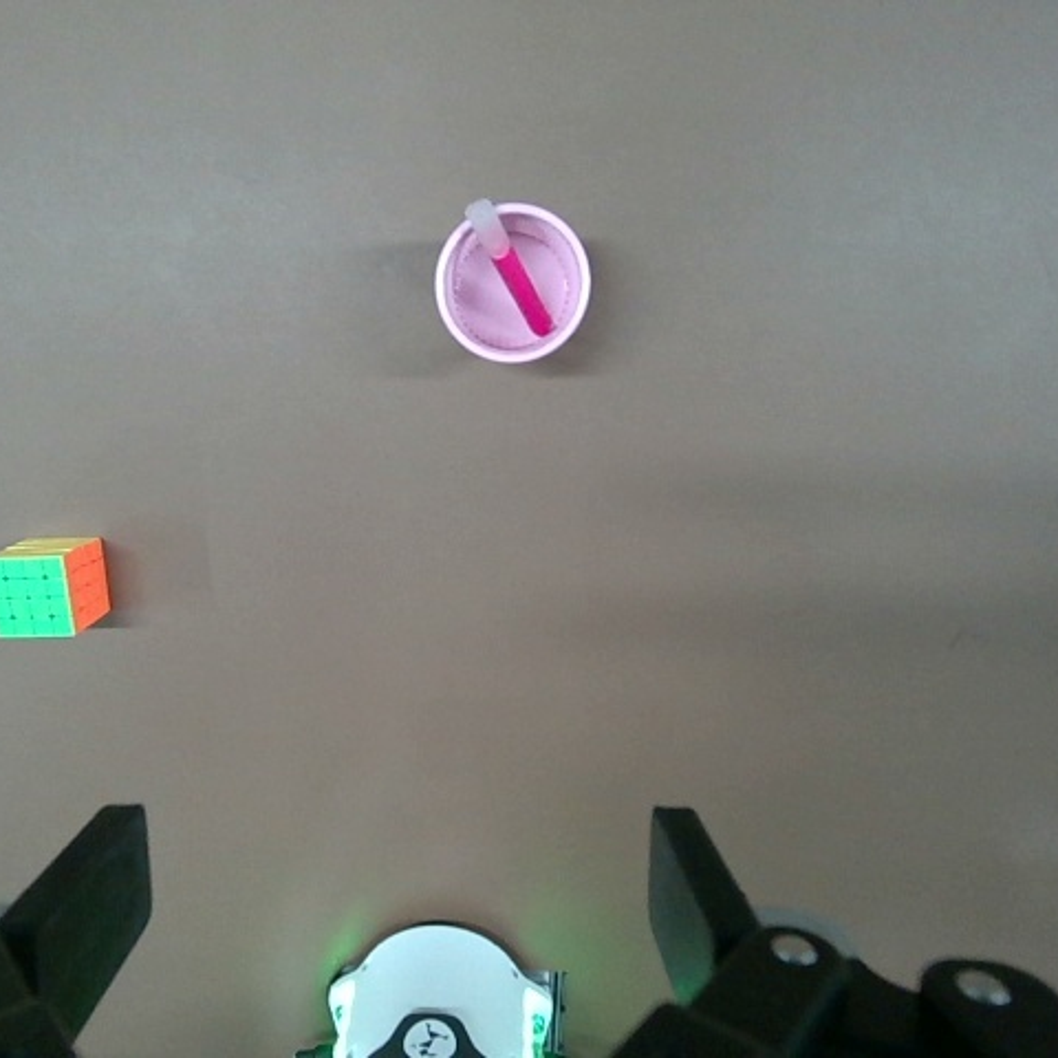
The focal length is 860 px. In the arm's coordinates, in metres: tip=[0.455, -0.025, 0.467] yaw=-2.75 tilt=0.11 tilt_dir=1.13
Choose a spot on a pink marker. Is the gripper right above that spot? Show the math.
Pink marker: pixel (483, 219)
Where the gripper would land: (490, 520)
Error right in the image ≈ 0.003 m
Error up in the image ≈ 0.188 m
Image right, in the arm's axes = (cos(yaw), sin(yaw)) = (cos(-2.75), sin(-2.75)) = (-0.924, -0.382)
Image up, in the arm's axes = (-sin(yaw), cos(yaw)) = (0.382, -0.924)
Move = error right · image right + error up · image up = 0.003 · (-0.924, -0.382) + 0.188 · (0.382, -0.924) = (0.069, -0.175) m
Target = tip + move = (0.455, -0.025) + (0.069, -0.175) = (0.524, -0.200) m
Distance to move = √(0.069² + (-0.175)²) = 0.188 m
Lined up (within 0.02 m)? 0.188 ≥ 0.02, so no
